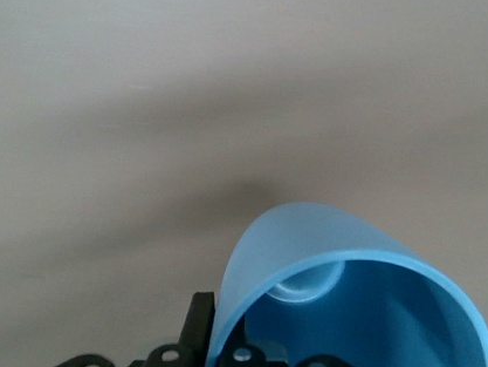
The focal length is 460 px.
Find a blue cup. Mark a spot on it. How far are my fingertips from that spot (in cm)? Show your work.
Where the fingertips would meet: pixel (217, 319), depth ≈ 16.4 cm
Blue cup: pixel (318, 283), depth ≈ 23.0 cm
Ahead = object depth − fingertip depth = 23.0 − 16.4 = 6.6 cm
Right of the fingertips ≈ 4.7 cm
Down from the fingertips ≈ 0.6 cm
Straight-line distance = √(ahead² + right² + down²) = √(6.6² + 4.7² + 0.6²) = 8.1 cm
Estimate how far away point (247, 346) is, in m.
0.12
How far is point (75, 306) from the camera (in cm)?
33.3
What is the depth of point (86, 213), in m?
0.32
